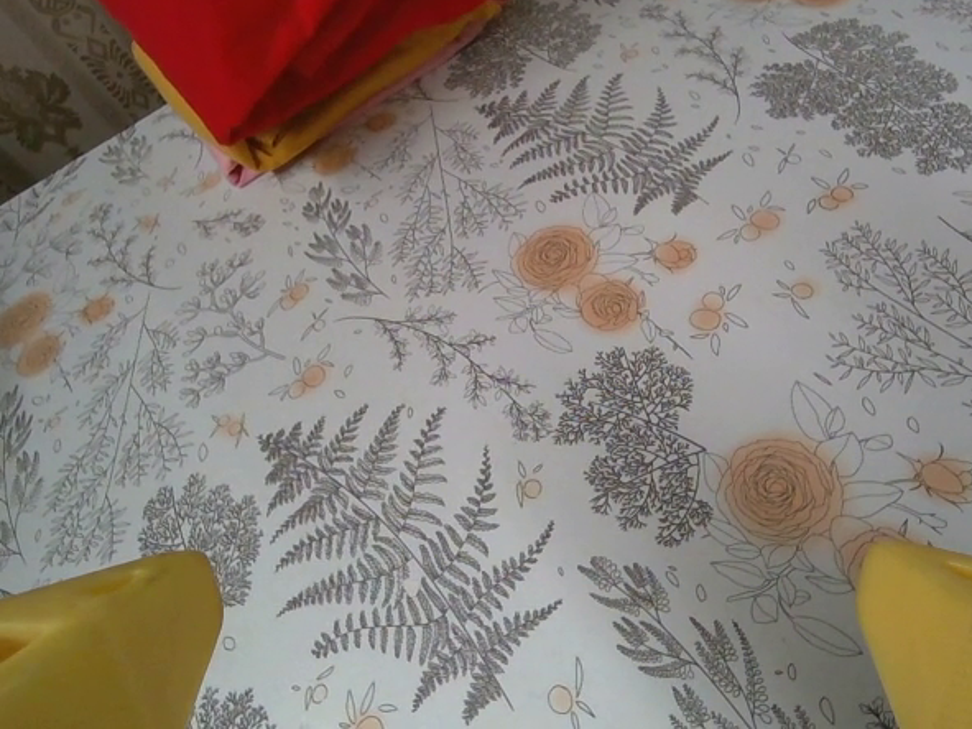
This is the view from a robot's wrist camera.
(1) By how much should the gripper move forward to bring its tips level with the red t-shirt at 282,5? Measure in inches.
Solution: About 10.4 in
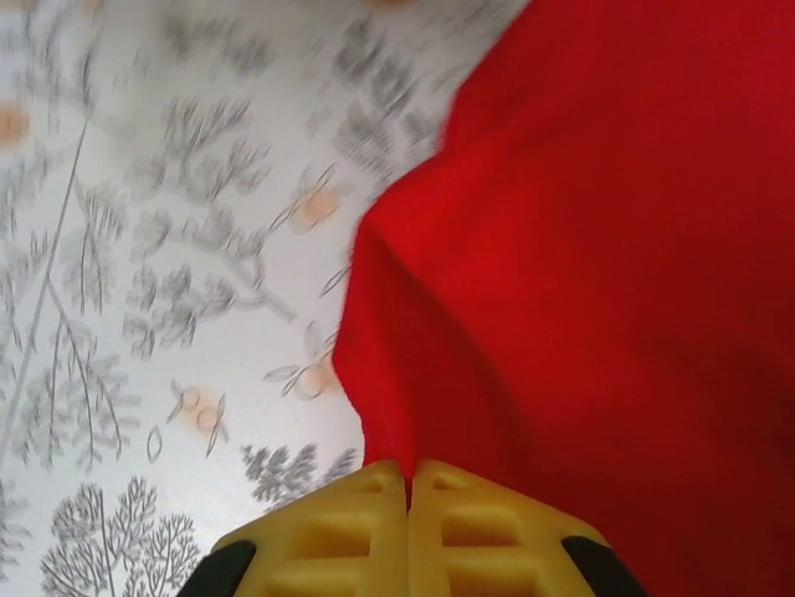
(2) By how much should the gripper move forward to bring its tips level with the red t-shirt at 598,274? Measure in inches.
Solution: About 2.7 in
